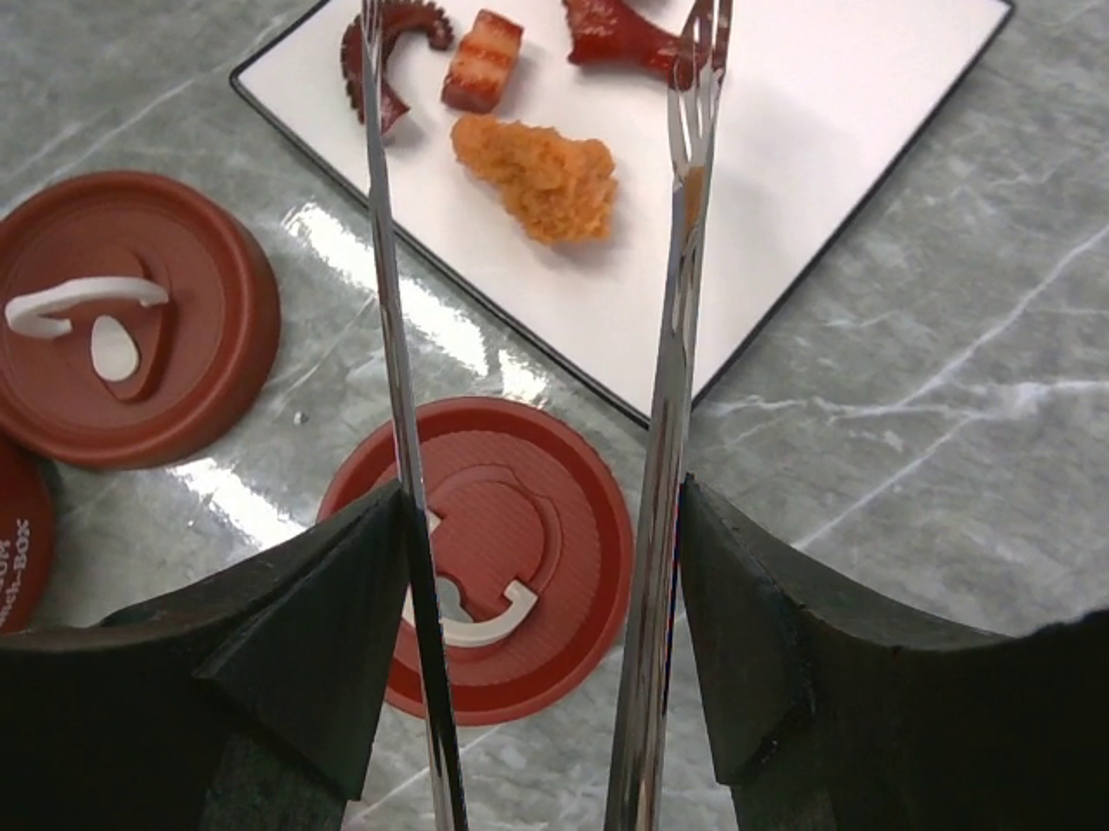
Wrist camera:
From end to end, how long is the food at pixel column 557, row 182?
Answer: 0.055 m.
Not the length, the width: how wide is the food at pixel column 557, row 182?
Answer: 0.033 m.
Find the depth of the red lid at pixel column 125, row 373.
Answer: 0.248 m.
